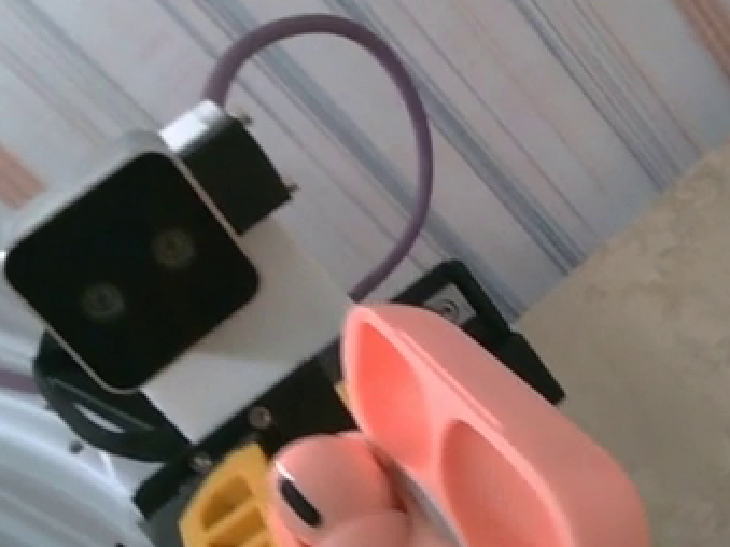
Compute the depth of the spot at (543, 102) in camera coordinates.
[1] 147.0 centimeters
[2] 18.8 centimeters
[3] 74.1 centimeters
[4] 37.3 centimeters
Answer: [3] 74.1 centimeters
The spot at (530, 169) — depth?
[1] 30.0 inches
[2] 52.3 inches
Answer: [1] 30.0 inches
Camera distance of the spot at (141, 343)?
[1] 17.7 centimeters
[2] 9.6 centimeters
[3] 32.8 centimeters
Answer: [1] 17.7 centimeters
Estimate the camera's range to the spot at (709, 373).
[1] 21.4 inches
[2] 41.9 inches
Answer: [1] 21.4 inches
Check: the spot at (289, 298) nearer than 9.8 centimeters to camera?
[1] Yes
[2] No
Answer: [2] No
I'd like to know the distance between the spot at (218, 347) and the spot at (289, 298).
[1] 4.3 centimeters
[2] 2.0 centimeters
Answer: [2] 2.0 centimeters
